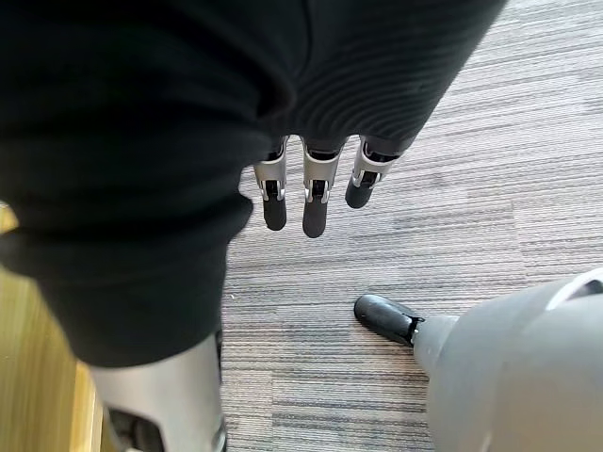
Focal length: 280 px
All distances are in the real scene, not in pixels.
How far are pixel (529,420) and pixel (302,338) from each other? A rough figure will do. 18 in
Which one is more distant from the lens: pixel (545,135) or pixel (529,420)? pixel (545,135)
Find how much deeper pixel (298,359) is than pixel (540,350) in this image. A rough figure will do. 17 in
Need depth of pixel (302,338) from the camera. A rough figure will do. 22 in
Report the depth value at pixel (356,354). A rough figure will do. 20 in
